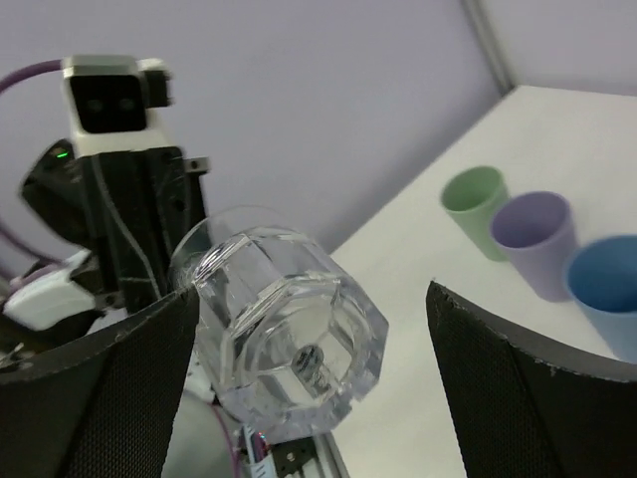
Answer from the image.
**Measure the straight-line distance from point (610, 126) to point (99, 211). Measure in inches.**
28 inches

**Measure the straight-line distance from point (36, 224) to point (173, 207). Measure in inches.**
25 inches

**Measure the straight-line distance from point (375, 269) to point (441, 314). Measure in inches.**
24 inches

**Identify whichever of point (36, 224) and point (441, 314) lies farther from the camera.**
point (36, 224)

**how far away is point (610, 126) from the camera in this shot
Measure in inches.**
24 inches

**distance from camera to point (375, 269) (inches)?**
29 inches

